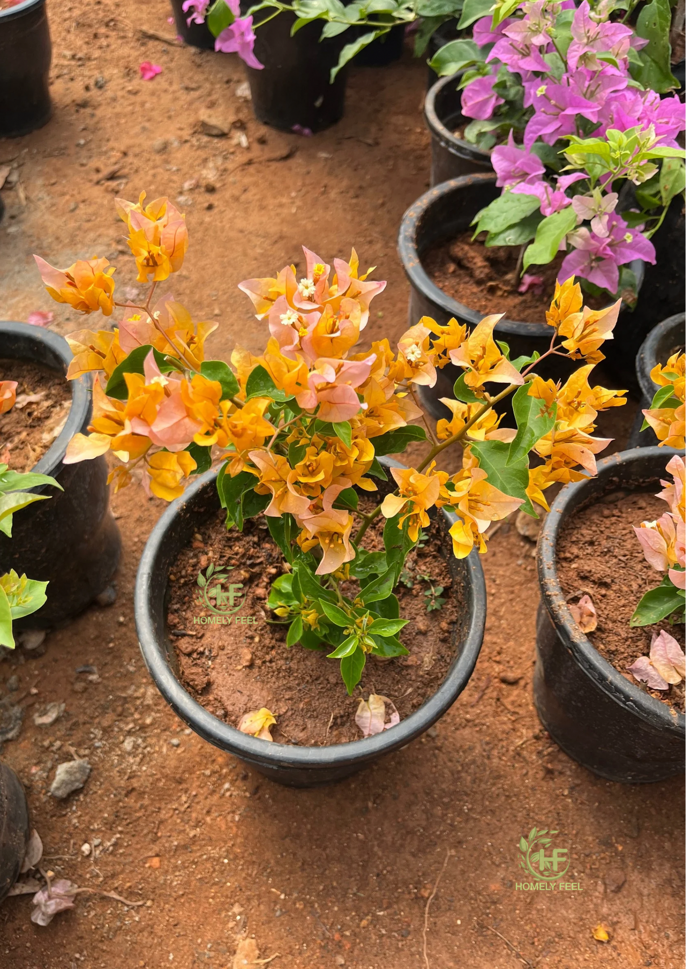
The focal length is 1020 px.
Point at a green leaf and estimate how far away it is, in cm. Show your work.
Position in the image: (529, 423)
Edge pixels: (493, 483), (528, 385)
Size in pixels = √((528 - 493)² + (483 - 385)²) = 104 px
Physical size ≈ 6.4 cm
Distance from the camera = focal length × physical size / size in pixels = 1020 × 6.4 / 104 = 62.8 cm
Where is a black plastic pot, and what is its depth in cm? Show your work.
Position in the image: (249, 746)
Edge pixels: (135, 601), (440, 714)
Size in pixels = √((440 - 135)² + (714 - 601)²) = 325 px
Physical size ≈ 26.4 cm
Distance from the camera = focal length × physical size / size in pixels = 1020 × 26.4 / 325 = 82.9 cm
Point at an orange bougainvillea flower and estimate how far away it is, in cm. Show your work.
Position in the image: (154, 236)
Edge pixels: (141, 193), (167, 277)
Size in pixels = √((167 - 141)² + (277 - 193)²) = 88 px
Physical size ≈ 5.4 cm
Distance from the camera = focal length × physical size / size in pixels = 1020 × 5.4 / 88 = 62.6 cm
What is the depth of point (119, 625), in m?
1.10
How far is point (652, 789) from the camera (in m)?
0.99
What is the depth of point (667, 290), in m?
1.14
